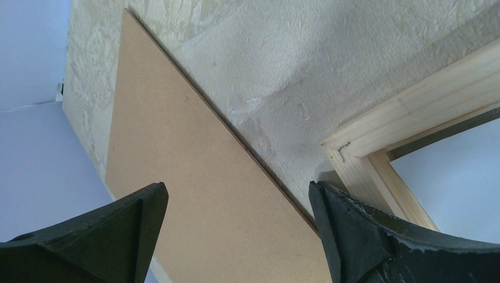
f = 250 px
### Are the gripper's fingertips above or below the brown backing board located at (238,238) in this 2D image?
above

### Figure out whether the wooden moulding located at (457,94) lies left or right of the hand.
right

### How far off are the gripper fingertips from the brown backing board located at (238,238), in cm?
9.7 centimetres

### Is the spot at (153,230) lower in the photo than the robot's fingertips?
yes

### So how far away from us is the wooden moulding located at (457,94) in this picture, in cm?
8.2 centimetres

